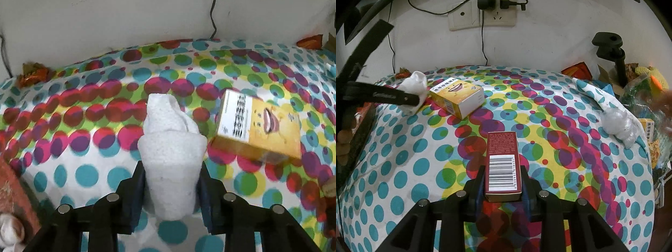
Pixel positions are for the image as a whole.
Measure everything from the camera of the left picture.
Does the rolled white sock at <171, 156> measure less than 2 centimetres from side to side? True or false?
false

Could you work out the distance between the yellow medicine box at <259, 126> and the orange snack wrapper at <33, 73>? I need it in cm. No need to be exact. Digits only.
34

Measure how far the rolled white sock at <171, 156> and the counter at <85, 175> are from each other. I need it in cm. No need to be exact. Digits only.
10

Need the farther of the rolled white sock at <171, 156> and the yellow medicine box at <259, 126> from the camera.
yellow medicine box

